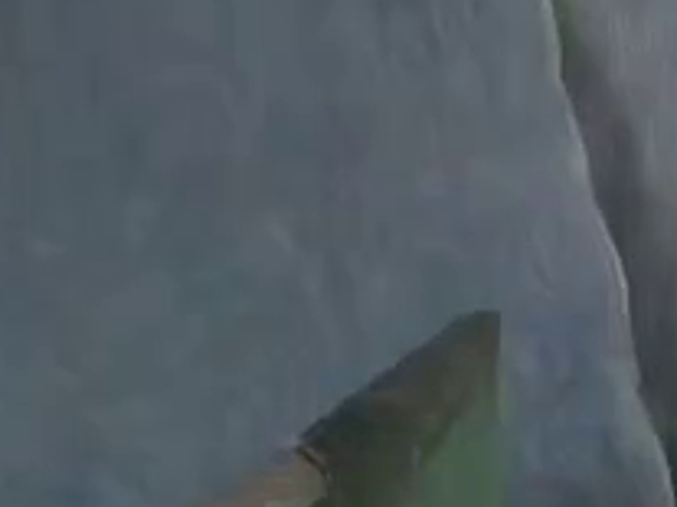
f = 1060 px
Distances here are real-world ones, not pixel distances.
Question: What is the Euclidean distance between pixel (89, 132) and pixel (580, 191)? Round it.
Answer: 3in

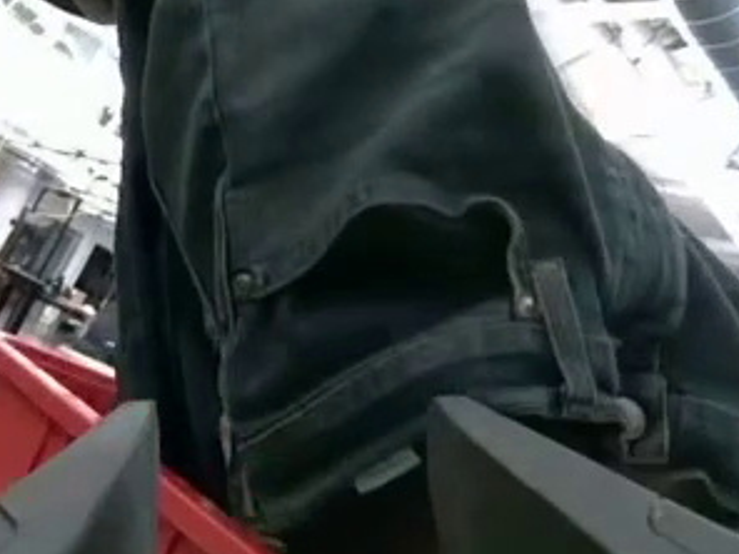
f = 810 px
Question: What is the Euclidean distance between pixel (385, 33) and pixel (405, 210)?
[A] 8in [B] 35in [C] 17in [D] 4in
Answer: [D]

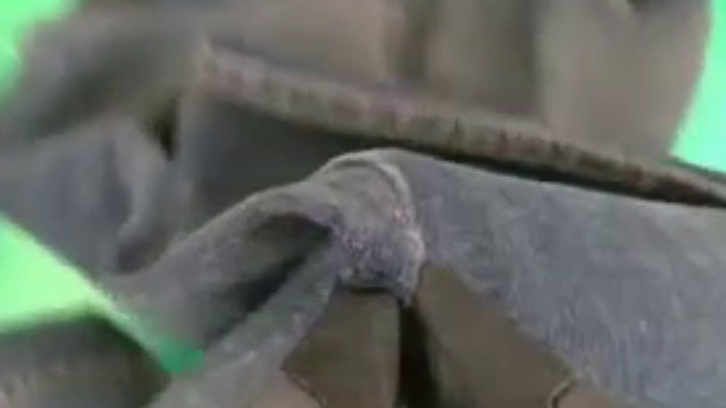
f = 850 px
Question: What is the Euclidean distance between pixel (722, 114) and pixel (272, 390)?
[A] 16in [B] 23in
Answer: [B]

